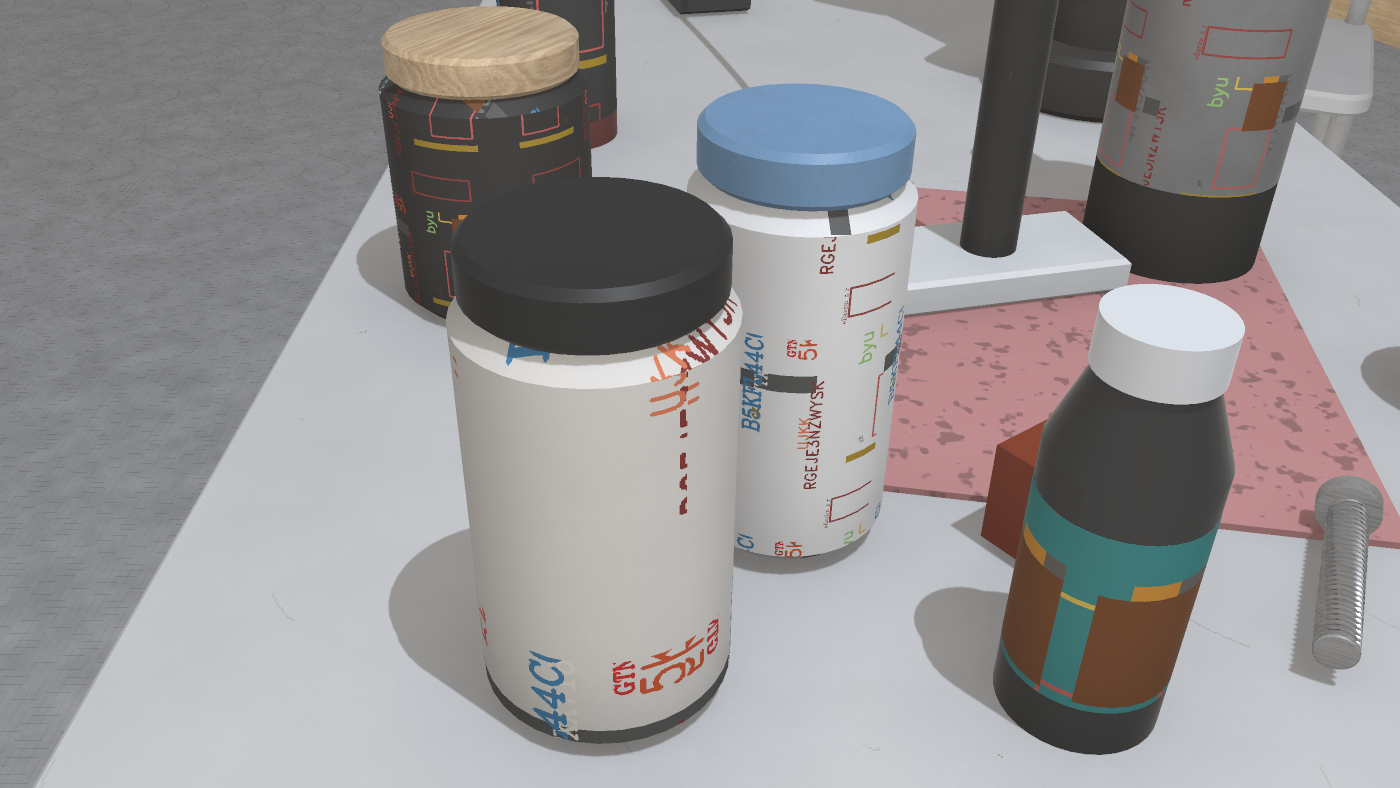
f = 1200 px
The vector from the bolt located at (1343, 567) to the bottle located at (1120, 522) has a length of 0.118m.
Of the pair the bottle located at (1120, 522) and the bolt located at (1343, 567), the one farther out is the bolt.
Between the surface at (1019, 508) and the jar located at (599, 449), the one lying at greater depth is the surface at (1019, 508).
